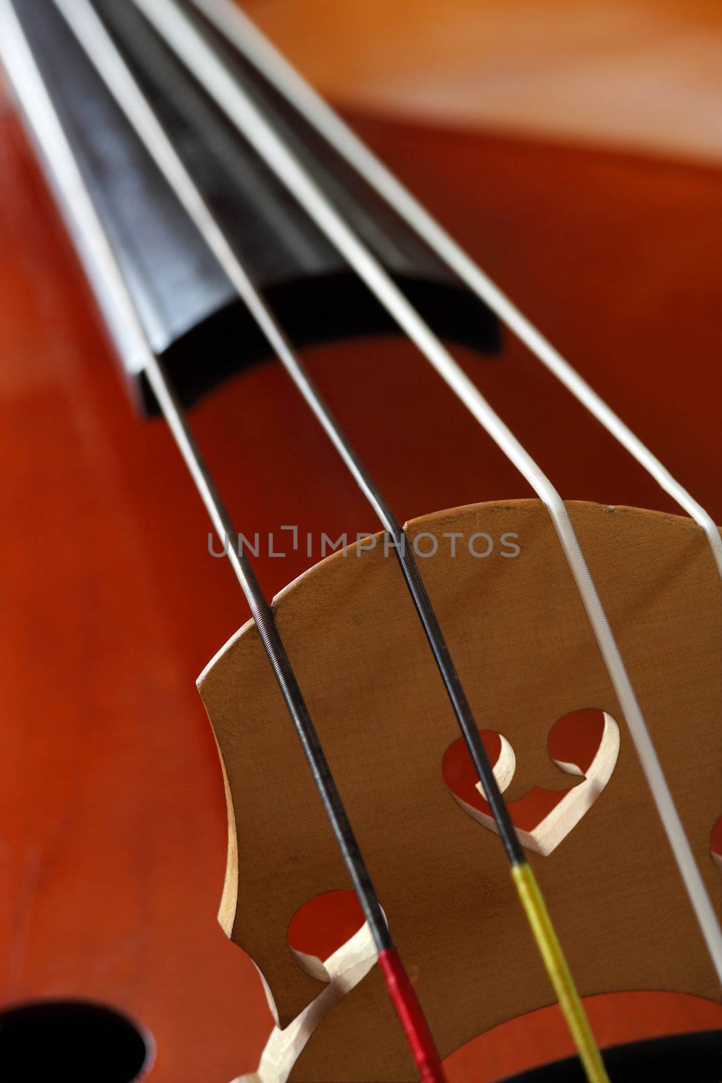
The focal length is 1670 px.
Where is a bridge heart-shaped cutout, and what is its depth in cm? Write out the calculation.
Position in the image: (541, 805)
Edge pixels: (459, 803), (617, 755)
Span in the image = √((617 − 459)² + (803 − 755)²) = 165 px
Real span ≈ 1.7 cm
Distance = focal length × real span / span in the image = 1670 × 1.7 / 165 = 17.2 cm
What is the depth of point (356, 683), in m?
0.148
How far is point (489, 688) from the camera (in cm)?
15.0
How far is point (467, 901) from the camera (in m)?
0.151
